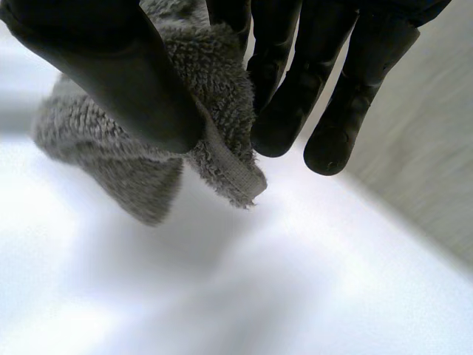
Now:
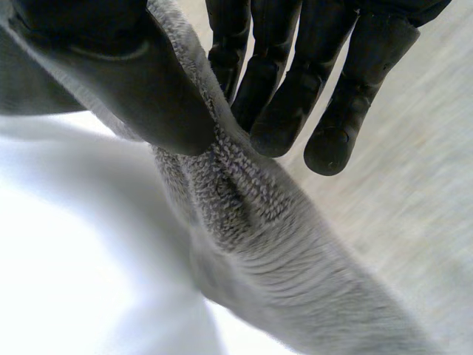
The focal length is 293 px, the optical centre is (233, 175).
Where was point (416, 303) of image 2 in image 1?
out of view
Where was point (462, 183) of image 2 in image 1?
out of view
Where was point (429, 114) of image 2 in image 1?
out of view
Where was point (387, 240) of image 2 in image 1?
out of view
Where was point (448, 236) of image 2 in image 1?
out of view
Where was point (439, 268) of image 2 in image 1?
out of view
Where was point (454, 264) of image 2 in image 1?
out of view
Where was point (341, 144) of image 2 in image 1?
on the gripper
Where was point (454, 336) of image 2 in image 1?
out of view
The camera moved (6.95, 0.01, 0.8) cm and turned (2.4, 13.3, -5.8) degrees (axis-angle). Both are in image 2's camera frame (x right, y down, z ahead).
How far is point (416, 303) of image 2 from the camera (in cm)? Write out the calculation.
Same point in image 1: out of view, so can't triangulate
Depth ≈ 47.2 cm
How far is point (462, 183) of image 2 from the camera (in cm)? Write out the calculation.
Same point in image 1: out of view, so can't triangulate
Depth ≈ 43.6 cm
